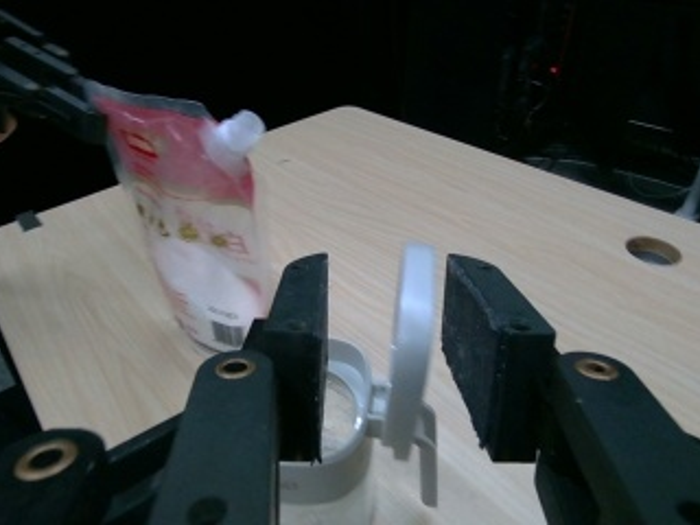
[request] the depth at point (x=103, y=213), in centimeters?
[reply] 57.3 cm.
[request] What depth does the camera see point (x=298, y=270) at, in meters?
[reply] Its depth is about 0.098 m.
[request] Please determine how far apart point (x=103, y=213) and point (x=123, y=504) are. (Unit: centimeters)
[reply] roughly 58.6 cm
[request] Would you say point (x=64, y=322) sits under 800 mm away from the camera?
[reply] Yes.
